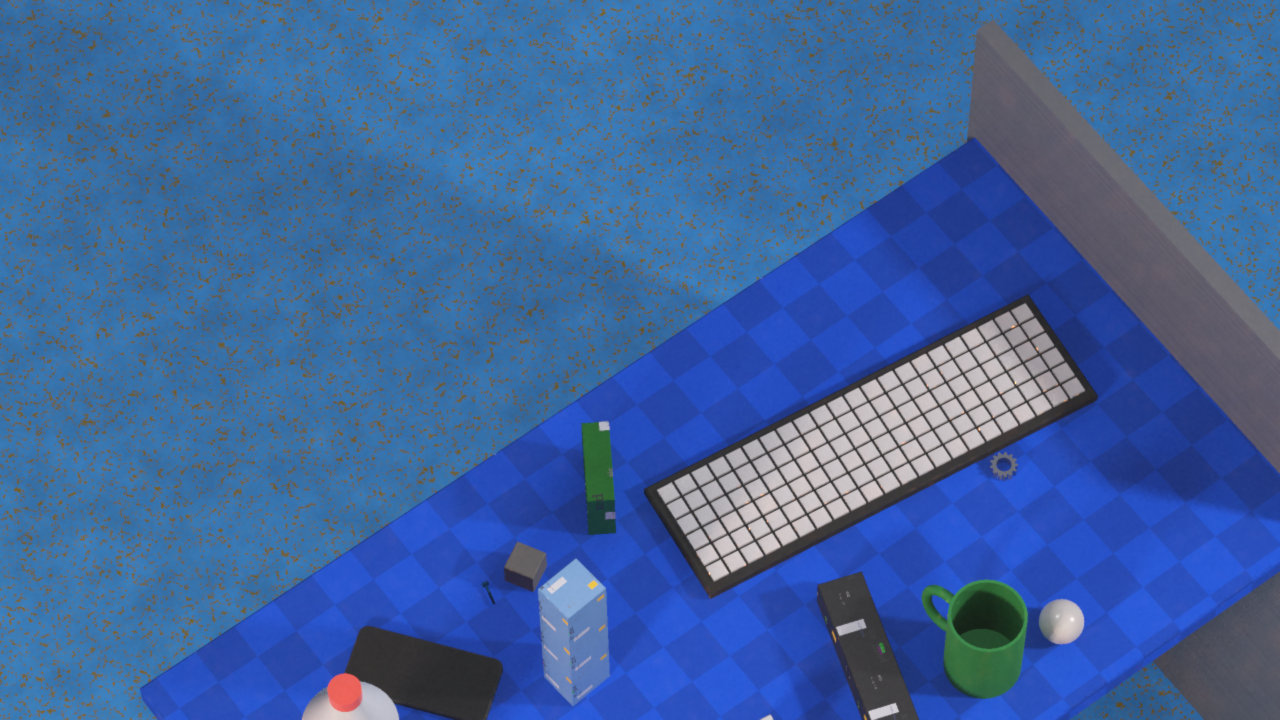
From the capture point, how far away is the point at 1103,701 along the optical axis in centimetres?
537.4

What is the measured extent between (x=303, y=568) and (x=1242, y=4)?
129.7 centimetres

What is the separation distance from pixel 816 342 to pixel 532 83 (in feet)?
3.222

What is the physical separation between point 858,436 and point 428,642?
1.525 feet

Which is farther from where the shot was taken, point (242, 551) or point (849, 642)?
point (242, 551)

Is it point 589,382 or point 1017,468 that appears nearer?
point 1017,468

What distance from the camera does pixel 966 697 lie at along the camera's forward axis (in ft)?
15.377

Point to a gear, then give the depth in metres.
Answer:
(1003,473), 4.787 metres

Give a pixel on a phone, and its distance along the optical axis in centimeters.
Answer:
[426,674], 469.6 centimeters

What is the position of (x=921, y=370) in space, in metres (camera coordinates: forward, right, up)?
(4.834, 0.275, -0.010)

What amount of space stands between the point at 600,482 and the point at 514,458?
0.129 meters

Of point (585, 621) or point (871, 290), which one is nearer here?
point (585, 621)

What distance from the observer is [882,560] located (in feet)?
15.604

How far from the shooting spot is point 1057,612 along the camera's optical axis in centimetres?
468.1

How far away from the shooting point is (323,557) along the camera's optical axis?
546.8 centimetres

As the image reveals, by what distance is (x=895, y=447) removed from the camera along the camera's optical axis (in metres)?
4.797

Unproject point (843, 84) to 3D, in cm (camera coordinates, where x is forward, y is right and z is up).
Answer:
(574.8, 23.6, 31.9)

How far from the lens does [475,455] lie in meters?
5.526

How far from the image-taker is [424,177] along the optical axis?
18.688ft
